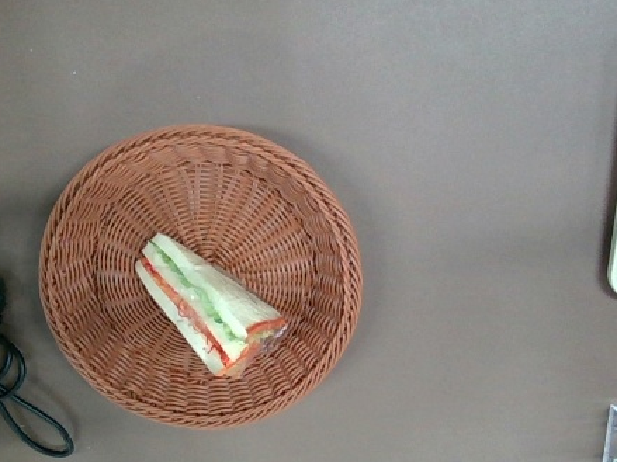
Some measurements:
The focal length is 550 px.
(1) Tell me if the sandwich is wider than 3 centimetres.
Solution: yes
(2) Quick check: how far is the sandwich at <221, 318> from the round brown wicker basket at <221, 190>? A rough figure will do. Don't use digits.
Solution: thirteen centimetres
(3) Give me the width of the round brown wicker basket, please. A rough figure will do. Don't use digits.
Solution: twenty-nine centimetres
